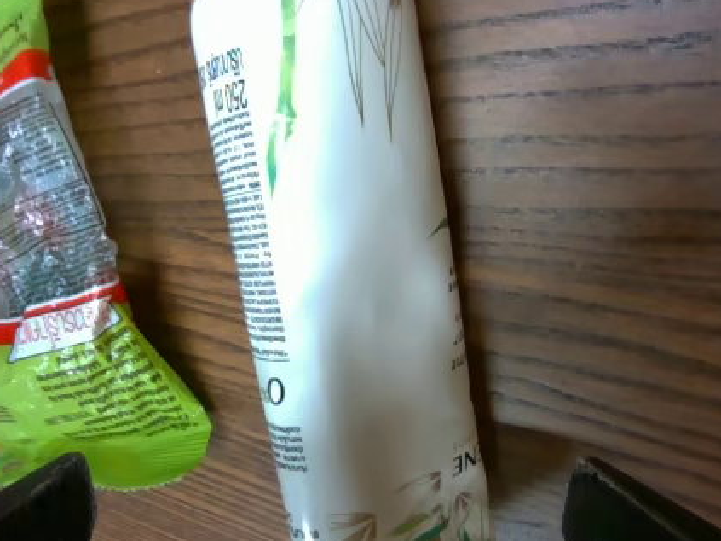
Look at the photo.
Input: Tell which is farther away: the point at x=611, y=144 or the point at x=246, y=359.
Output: Farther: the point at x=246, y=359
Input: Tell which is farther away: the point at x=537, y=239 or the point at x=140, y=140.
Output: Farther: the point at x=140, y=140
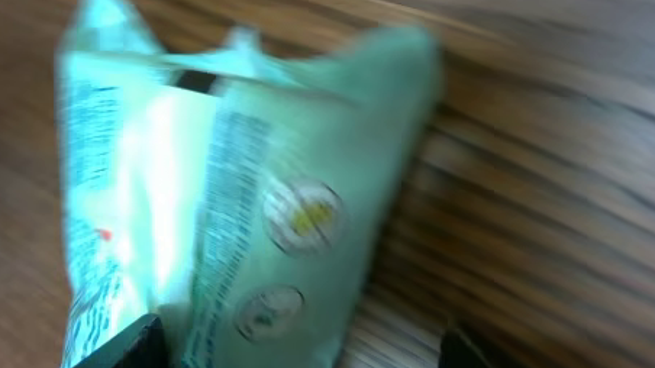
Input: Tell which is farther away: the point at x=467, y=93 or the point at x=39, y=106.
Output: Farther: the point at x=39, y=106
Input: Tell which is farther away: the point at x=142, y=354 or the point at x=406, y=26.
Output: Farther: the point at x=406, y=26
